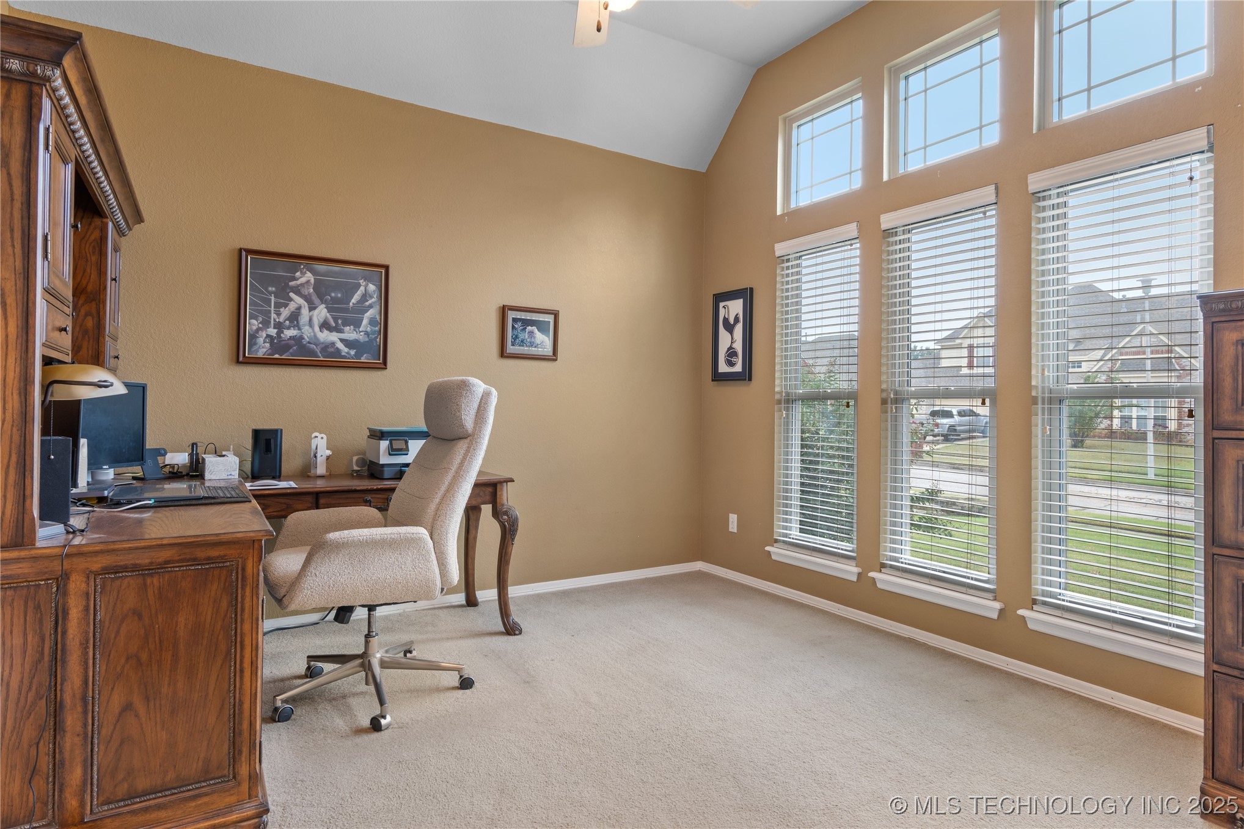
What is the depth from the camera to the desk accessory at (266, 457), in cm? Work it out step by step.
Edges: (267, 428), (266, 478)
Real size parallel to the image plane ≈ 23.5 cm
Size in pixels = √((267 − 266)² + (478 − 428)²) = 50 px
Focal length ≈ 660 px
Depth = focal length × real size / size in pixels = 660 × 23.5 / 50 = 310.2 cm
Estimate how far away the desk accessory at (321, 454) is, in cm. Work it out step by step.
Edges: (321, 433), (319, 476)
Real size parallel to the image plane ≈ 21.2 cm
Size in pixels = √((321 − 319)² + (476 − 433)²) = 43 px
Depth = focal length × real size / size in pixels = 660 × 21.2 / 43 = 325.4 cm
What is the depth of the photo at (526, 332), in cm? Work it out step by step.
Edges: (501, 332), (557, 332)
Real size parallel to the image plane ≈ 33.4 cm
Size in pixels = 557 − 501 = 56 px
Depth = focal length × real size / size in pixels = 660 × 33.4 / 56 = 393.6 cm
